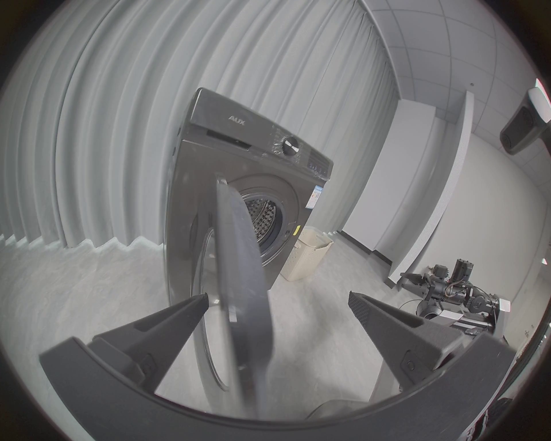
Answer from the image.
How far off is the spot at x=280, y=278 from whoever took this picture? I need it in millimeters. Answer in a sentence. In camera coordinates, the spot at x=280, y=278 has a depth of 1073 mm.
Give me the depth of the spot at x=305, y=259. I need it in millimeters. Answer in a sentence. The distance between the lens and the spot at x=305, y=259 is 985 mm.
How much distance separates the camera from the spot at x=355, y=255? I need it in millimeters. Answer in a sentence. Seen from the camera, the spot at x=355, y=255 lies at a depth of 2074 mm.
What's nearer the camera in this picture, the spot at x=171, y=292 or the spot at x=215, y=134? Answer in a sentence. Depth-wise, of the spot at x=171, y=292 and the spot at x=215, y=134, the nearer is the spot at x=215, y=134.
Estimate the distance from the camera to the spot at x=158, y=226. I need it in millimeters. Answer in a sentence. From the lens, the spot at x=158, y=226 is about 771 mm away.
